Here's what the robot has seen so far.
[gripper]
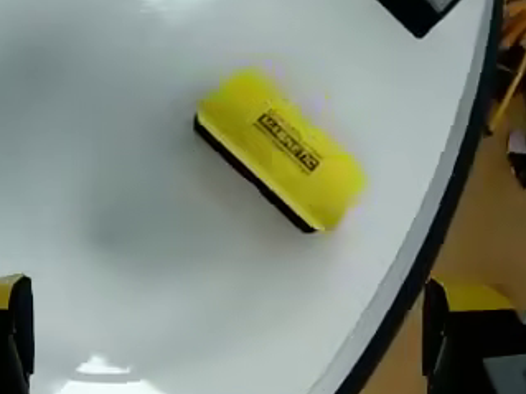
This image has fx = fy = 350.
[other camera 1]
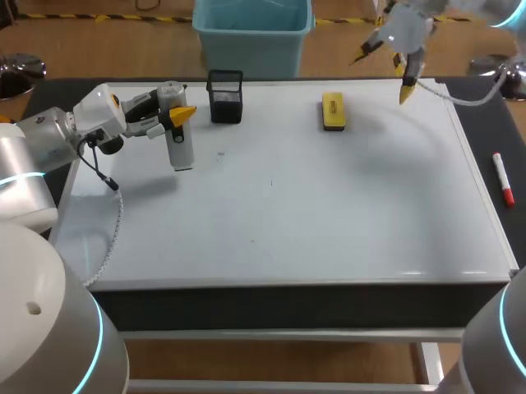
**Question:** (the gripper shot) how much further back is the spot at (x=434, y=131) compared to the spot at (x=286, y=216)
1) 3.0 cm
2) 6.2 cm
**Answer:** 2

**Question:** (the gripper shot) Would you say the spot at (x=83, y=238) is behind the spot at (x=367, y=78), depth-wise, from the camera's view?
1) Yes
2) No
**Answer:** 2

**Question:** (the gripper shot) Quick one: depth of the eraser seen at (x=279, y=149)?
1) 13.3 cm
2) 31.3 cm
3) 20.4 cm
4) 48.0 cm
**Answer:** 3

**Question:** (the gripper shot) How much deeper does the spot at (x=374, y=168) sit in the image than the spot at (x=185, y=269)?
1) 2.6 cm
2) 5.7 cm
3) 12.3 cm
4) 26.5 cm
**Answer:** 2

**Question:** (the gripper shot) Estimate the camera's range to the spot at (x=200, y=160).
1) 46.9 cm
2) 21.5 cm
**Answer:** 2

